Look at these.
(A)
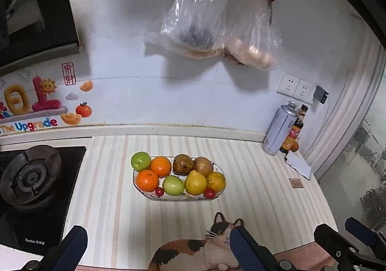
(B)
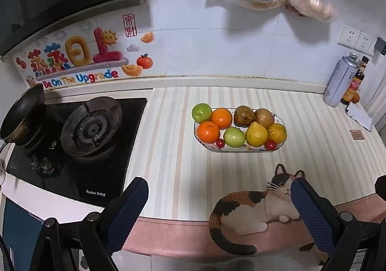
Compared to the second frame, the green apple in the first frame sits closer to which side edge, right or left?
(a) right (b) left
b
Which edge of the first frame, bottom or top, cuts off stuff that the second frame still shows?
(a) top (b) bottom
b
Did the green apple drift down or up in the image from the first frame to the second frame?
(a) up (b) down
a
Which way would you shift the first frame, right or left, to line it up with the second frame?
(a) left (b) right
b
